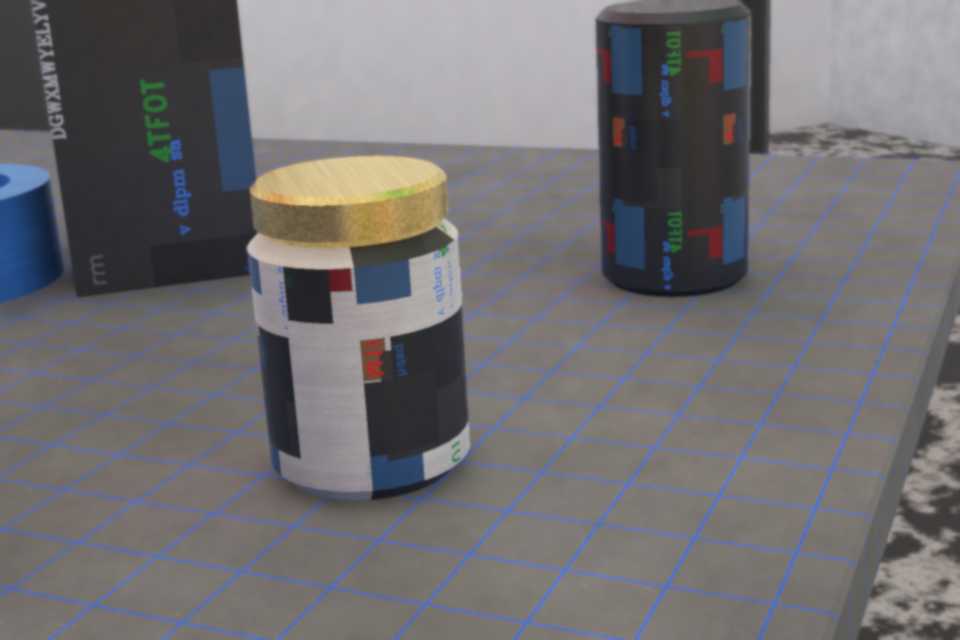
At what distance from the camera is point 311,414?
0.408 meters

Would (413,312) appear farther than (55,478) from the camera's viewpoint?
No

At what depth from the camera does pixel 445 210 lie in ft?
1.354

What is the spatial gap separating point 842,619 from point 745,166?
0.280 metres

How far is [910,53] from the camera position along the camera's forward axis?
455.4 centimetres

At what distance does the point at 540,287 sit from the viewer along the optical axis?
2.036 feet

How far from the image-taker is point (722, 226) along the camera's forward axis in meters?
0.587

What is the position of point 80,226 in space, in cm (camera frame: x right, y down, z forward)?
(-18.5, -4.3, 63.4)

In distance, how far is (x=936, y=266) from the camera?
619 millimetres

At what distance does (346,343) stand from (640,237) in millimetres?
224

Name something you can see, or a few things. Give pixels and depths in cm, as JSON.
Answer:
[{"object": "jar", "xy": [359, 325], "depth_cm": 39.6}]

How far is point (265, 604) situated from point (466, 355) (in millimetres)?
194

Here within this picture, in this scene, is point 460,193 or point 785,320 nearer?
point 785,320

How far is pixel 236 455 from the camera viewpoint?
0.458 meters

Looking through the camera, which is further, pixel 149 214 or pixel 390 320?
pixel 149 214

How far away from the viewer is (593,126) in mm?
4491

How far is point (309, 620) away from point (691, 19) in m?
0.312

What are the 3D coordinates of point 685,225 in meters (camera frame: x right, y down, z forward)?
(0.087, -0.040, 0.582)
